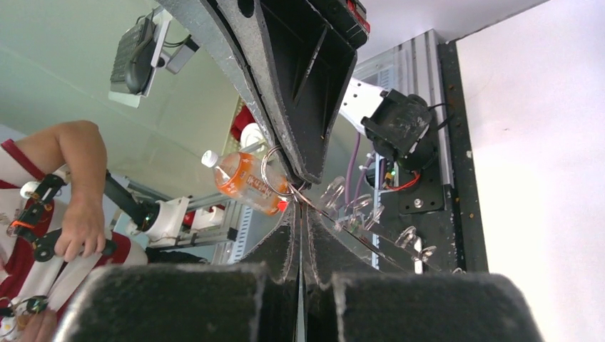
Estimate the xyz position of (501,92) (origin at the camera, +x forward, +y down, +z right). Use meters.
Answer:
(0.484, -0.124, 0.312)

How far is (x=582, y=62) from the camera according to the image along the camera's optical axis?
1.403 ft

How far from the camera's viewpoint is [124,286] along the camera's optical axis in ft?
0.105

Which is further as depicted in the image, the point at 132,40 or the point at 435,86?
the point at 132,40

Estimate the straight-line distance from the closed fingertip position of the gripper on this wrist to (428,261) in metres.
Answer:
0.352

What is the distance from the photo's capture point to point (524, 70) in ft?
1.568

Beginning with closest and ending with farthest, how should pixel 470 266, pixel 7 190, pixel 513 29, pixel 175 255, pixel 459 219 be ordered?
pixel 470 266 → pixel 459 219 → pixel 513 29 → pixel 7 190 → pixel 175 255

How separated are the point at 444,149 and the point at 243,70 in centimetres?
44.2

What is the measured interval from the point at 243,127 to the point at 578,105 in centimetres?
68.4

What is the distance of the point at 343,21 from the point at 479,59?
49.9 centimetres

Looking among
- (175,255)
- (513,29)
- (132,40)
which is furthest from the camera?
(175,255)

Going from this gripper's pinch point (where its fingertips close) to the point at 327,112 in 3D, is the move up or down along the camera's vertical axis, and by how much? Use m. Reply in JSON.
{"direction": "up", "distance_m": 0.046}

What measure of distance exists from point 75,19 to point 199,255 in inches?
36.71

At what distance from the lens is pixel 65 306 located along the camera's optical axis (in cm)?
73.2

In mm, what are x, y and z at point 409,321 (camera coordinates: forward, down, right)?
(30, 15, 10)

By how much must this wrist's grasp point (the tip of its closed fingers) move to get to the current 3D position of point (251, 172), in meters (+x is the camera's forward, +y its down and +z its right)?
(0.469, -0.014, -0.106)

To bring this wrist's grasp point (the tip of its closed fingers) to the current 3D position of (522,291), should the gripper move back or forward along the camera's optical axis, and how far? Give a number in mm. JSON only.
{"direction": "forward", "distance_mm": 208}

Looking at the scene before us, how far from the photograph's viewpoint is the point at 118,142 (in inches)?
64.02

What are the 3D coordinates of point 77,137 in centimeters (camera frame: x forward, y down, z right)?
(77.5, -8.5, -57.9)

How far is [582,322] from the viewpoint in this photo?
0.315 m

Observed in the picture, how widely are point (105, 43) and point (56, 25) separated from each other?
15.6 cm

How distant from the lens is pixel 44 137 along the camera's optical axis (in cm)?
77.2

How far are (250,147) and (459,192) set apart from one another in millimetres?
466

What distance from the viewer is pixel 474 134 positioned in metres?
0.482

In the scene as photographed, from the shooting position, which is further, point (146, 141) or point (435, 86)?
point (146, 141)

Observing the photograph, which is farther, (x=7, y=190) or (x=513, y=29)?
(x=7, y=190)

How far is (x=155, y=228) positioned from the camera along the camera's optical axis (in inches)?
35.17
